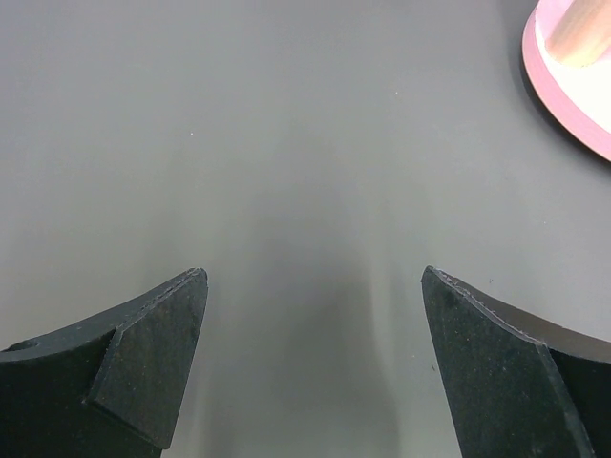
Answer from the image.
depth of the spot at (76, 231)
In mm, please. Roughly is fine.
202

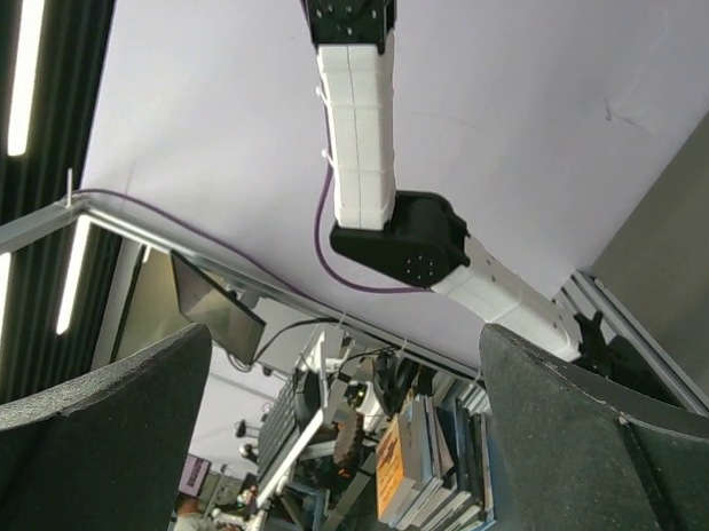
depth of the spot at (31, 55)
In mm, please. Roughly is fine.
2055

